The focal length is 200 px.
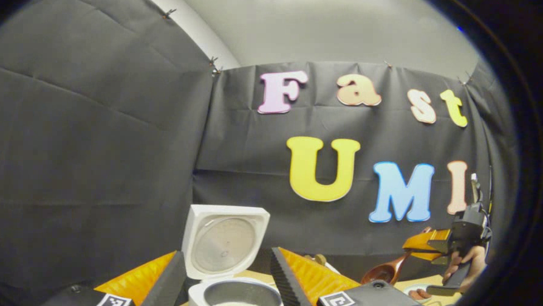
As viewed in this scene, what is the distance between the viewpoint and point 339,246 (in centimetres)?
75.0

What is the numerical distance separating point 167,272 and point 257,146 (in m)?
0.96

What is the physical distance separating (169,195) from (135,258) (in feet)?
1.36

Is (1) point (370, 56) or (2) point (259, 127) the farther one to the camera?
(1) point (370, 56)

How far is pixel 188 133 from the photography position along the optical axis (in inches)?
41.84

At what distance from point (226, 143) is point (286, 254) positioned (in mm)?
1021

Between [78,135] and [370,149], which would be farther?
[370,149]

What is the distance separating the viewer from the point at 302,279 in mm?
95

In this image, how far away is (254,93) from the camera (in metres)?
1.20

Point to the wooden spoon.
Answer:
(381, 271)

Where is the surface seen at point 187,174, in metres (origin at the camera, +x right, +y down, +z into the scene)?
(-0.487, 0.143, 1.044)

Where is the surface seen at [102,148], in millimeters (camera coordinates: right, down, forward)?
(-584, -32, 493)

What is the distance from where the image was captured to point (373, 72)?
1.00m

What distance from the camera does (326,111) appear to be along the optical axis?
1.01m

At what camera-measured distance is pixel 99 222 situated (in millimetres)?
448

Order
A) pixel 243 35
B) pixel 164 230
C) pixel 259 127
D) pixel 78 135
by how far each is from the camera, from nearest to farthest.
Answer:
pixel 78 135
pixel 164 230
pixel 259 127
pixel 243 35

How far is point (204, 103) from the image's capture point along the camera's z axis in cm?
125.1

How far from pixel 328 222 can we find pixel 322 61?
109.5 centimetres
